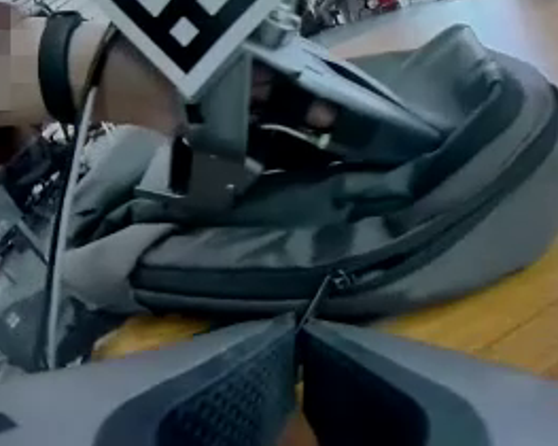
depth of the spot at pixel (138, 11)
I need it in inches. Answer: 4.1 inches, roughly.
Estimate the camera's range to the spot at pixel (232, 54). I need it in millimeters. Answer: About 111 millimeters.
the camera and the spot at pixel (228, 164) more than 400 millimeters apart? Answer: nope
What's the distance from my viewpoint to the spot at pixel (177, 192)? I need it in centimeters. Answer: Somewhere near 18.1 centimeters.
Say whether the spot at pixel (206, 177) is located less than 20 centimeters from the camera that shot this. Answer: yep
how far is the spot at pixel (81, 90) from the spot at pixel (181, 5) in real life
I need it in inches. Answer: The distance is about 3.5 inches.
